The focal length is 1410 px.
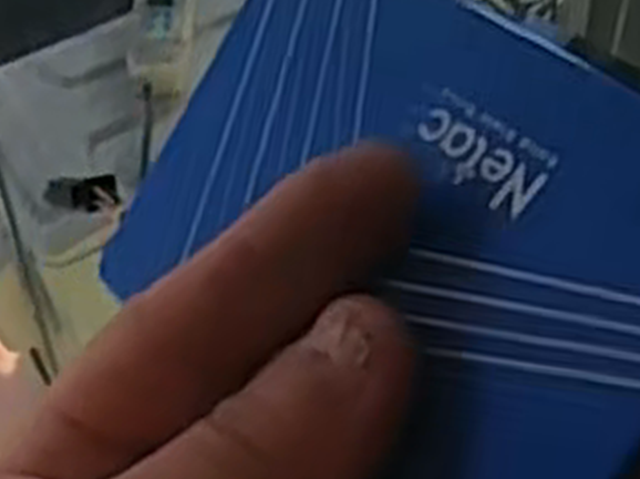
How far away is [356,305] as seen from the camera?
18.4cm

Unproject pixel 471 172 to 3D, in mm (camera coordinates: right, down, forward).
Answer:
(20, -9, 190)

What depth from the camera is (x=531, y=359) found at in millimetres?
179

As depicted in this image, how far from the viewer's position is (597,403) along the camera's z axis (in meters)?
0.172

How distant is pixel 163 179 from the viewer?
22.7 cm

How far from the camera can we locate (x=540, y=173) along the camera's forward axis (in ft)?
0.606

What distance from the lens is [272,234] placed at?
7.57 inches

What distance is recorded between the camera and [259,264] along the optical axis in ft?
0.634

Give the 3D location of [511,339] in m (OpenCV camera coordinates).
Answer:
(0.025, 0.013, 0.181)

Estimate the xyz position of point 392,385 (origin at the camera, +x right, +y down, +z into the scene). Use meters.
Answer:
(0.009, 0.019, 0.182)

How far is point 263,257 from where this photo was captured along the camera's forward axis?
193 mm

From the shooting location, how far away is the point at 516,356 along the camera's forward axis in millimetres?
180
